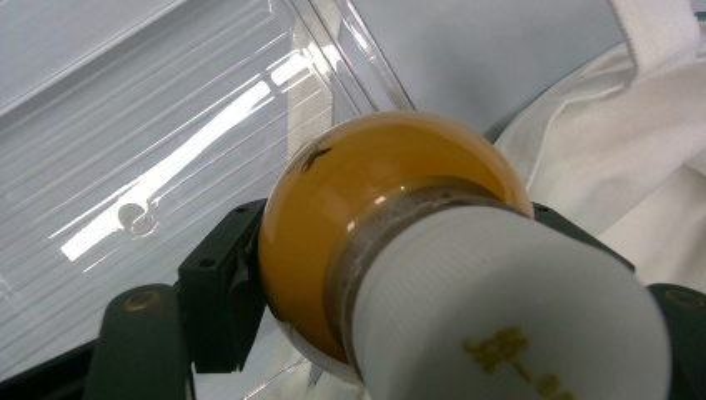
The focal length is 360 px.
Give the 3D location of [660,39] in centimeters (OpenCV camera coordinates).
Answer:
(10.3, -5.4, 12.0)

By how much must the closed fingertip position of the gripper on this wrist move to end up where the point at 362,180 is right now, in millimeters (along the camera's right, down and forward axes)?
(-8, -12, -32)

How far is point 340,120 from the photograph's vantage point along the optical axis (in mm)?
193

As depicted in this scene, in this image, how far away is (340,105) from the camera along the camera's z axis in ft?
0.631

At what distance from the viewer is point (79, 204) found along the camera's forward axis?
180 millimetres

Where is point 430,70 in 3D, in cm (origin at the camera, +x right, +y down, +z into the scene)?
(4.3, -7.1, 19.9)

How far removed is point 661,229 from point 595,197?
0.135 m

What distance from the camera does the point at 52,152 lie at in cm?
17.4

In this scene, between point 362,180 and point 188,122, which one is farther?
point 188,122

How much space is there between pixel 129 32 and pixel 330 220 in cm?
16.0

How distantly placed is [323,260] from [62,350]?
0.197 meters

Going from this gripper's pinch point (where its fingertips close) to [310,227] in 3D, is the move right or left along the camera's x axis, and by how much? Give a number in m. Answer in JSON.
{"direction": "left", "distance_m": 0.019}

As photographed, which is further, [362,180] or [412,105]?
[412,105]

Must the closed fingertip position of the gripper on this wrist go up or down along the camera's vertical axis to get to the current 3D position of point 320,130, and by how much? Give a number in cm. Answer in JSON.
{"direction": "up", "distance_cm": 4.4}

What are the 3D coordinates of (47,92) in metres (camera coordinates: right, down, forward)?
(-0.144, -0.051, 0.169)

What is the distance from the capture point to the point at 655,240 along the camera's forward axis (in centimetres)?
23.7

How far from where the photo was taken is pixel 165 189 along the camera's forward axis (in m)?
0.185

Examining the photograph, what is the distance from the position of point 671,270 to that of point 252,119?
28.6cm

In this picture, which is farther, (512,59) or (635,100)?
(512,59)

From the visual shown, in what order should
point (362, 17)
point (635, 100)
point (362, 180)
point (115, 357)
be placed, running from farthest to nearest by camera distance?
point (362, 17) > point (635, 100) > point (362, 180) > point (115, 357)

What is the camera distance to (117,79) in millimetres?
173

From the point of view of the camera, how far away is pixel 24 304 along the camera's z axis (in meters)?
0.184

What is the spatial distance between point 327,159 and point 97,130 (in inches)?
5.93

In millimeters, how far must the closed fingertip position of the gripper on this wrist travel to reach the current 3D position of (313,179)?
36

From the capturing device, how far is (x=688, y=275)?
0.234 metres

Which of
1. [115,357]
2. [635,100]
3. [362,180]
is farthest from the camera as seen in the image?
[635,100]
